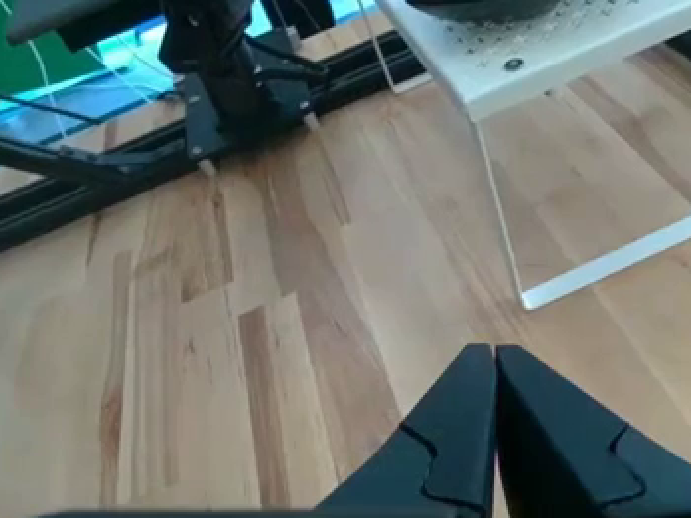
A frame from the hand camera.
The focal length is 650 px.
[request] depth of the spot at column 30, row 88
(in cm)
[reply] 311.8 cm
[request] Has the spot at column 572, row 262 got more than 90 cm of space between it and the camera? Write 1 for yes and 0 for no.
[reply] 0
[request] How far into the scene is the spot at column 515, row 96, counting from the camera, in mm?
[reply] 286 mm
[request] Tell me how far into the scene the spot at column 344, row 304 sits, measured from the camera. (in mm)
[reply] 444 mm
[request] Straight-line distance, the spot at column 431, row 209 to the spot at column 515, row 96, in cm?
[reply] 19.8 cm
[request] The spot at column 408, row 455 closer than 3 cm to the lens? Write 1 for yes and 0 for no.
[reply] 0
